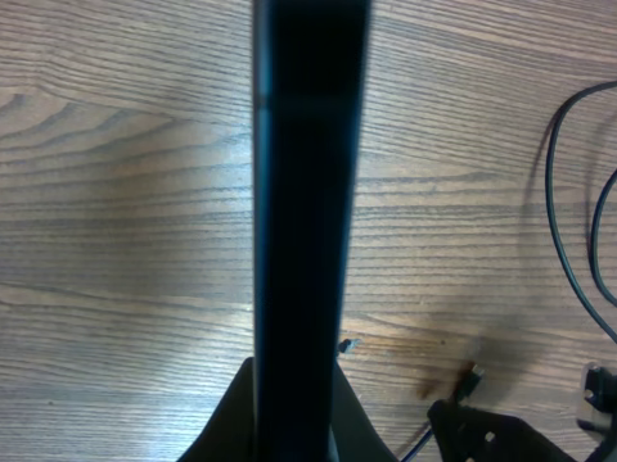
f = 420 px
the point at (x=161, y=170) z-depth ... 10.6 inches.
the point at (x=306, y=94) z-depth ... 1.7 inches.
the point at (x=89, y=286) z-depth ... 10.6 inches.
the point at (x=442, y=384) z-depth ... 13.8 inches.
